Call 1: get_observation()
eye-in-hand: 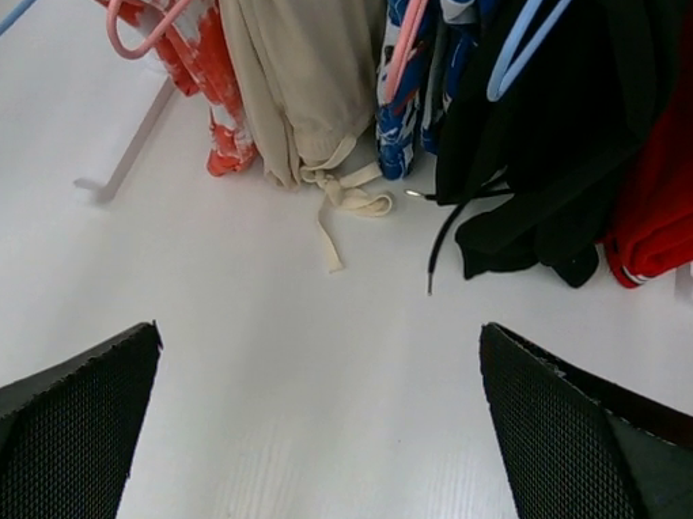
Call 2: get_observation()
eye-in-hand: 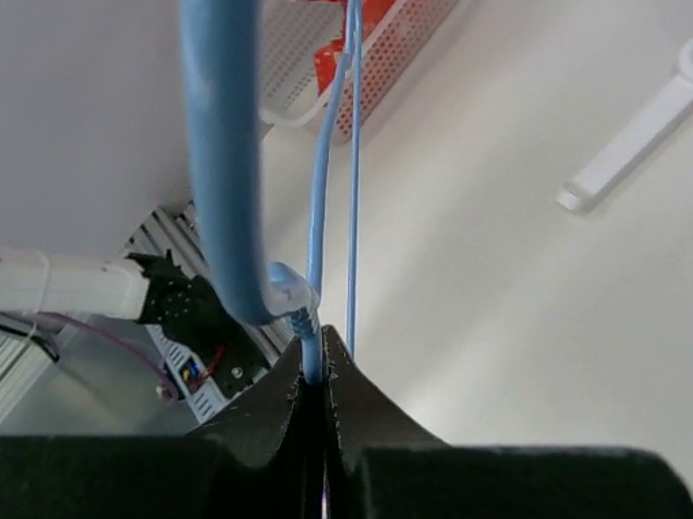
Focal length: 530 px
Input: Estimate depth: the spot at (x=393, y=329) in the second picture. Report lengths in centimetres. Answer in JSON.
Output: {"result_cm": 57.5}
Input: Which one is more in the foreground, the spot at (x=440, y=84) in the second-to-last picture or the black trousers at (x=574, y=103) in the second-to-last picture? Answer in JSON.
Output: {"result": "black trousers at (x=574, y=103) in the second-to-last picture"}
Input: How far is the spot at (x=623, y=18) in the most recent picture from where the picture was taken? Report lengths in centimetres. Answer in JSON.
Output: {"result_cm": 58.6}
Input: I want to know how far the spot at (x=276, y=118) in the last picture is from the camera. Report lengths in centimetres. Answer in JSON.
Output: {"result_cm": 65.8}
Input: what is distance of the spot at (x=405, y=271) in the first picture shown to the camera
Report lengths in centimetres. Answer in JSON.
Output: {"result_cm": 47.6}
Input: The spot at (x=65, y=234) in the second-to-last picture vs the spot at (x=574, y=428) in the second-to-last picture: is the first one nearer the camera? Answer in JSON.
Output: {"result": false}
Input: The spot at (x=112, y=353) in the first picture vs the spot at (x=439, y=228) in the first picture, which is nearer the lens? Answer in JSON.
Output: {"result": "spot at (x=112, y=353) in the first picture"}
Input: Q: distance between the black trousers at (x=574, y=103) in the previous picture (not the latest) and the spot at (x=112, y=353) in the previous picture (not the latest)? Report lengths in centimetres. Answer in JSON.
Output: {"result_cm": 28.8}
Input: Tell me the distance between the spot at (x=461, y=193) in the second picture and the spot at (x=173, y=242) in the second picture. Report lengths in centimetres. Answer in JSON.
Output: {"result_cm": 47.2}
